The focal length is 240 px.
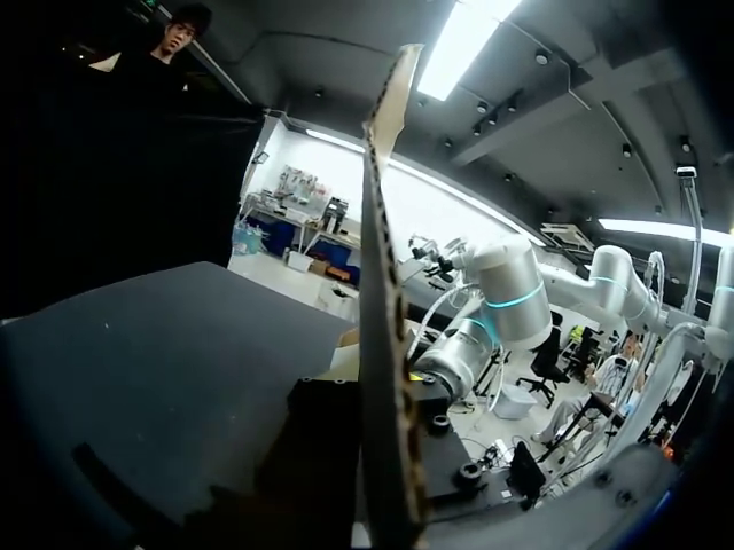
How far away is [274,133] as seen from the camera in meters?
4.126

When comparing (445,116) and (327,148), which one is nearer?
(445,116)

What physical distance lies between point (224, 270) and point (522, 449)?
51.97 inches

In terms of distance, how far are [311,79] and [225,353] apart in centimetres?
484.4

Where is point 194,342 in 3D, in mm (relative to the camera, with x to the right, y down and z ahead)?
(-298, 125, 322)

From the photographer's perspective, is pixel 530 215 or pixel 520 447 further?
pixel 530 215

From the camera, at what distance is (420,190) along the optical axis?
4.751 m

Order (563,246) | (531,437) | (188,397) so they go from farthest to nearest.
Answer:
(563,246) → (531,437) → (188,397)

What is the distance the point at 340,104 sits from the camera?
406.6 cm

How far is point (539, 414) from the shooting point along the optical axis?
6.153 ft

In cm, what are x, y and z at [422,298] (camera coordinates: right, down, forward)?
(36.2, 19.9, 159.7)

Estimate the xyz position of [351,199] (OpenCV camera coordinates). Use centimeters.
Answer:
(-35.1, -139.6, 475.8)

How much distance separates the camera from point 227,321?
43.5 centimetres

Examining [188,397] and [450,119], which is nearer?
[188,397]

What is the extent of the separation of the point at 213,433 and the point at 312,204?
16.045 ft

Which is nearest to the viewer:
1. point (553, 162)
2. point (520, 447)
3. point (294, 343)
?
point (294, 343)

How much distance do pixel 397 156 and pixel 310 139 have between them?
77.66 inches

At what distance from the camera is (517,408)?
5.425ft

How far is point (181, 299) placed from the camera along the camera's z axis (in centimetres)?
41.1

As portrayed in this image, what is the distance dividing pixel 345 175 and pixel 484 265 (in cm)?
483.3

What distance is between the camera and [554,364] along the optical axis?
7.181 ft

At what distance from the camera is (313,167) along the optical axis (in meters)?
4.694

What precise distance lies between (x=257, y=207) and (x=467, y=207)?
431.6 cm
